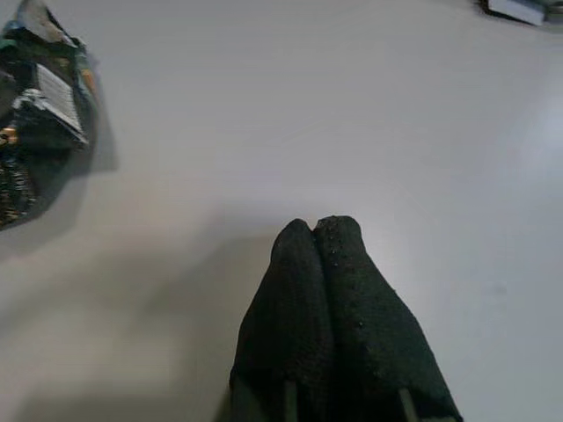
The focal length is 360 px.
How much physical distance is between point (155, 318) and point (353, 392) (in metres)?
0.067

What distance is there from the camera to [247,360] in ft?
0.198

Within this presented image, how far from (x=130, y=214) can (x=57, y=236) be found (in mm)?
24

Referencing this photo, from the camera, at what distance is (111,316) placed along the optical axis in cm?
10.3

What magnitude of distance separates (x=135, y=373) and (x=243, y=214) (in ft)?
0.201

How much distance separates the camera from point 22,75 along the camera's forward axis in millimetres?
131

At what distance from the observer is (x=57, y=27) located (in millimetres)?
162

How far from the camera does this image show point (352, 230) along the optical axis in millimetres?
83

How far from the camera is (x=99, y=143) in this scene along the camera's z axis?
15.5 cm

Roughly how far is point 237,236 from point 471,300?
79 millimetres

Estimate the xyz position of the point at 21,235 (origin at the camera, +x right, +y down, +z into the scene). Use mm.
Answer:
(-90, 8, 121)

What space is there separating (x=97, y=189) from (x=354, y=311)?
0.379 feet

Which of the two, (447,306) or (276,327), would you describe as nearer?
(276,327)

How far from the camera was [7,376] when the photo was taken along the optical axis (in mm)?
91

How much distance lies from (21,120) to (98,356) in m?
0.089

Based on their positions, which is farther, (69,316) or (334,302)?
(69,316)

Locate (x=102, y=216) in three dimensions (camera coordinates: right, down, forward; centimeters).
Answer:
(-6.6, 0.2, 12.8)

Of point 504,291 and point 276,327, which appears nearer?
point 276,327

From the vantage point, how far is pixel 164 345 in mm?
97

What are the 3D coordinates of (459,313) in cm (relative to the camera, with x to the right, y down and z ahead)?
(5.4, 3.1, 10.8)

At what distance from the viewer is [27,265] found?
113mm
